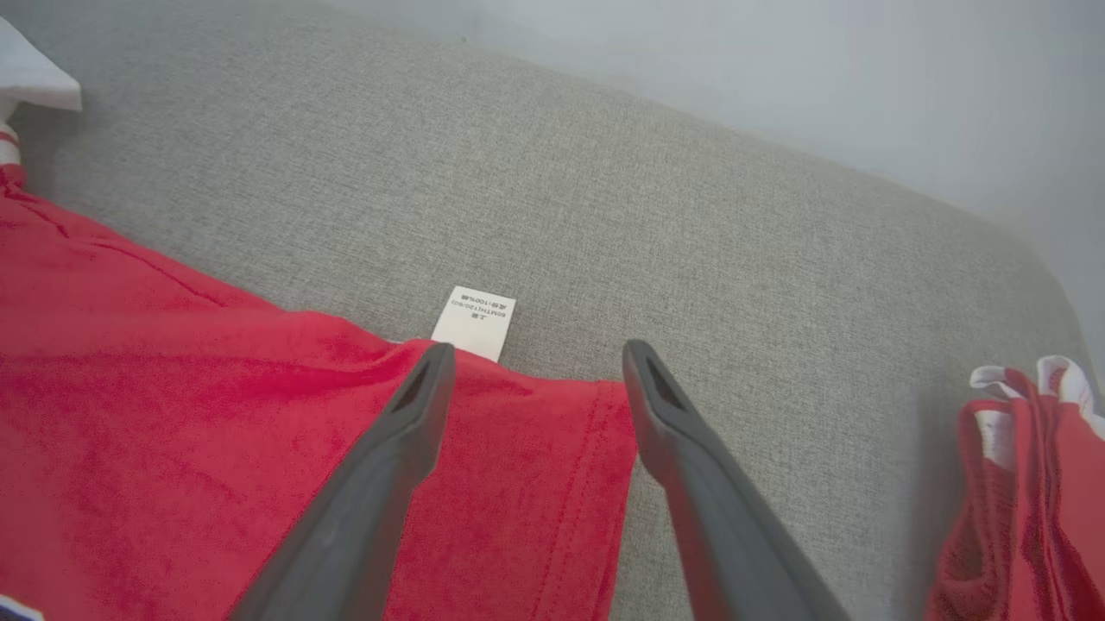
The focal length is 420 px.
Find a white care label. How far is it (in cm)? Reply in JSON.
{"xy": [473, 322], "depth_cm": 16.7}
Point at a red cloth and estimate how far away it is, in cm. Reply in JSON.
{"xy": [193, 398], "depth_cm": 14.1}
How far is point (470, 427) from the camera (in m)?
0.15
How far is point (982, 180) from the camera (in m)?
0.37
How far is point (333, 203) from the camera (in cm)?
18.1
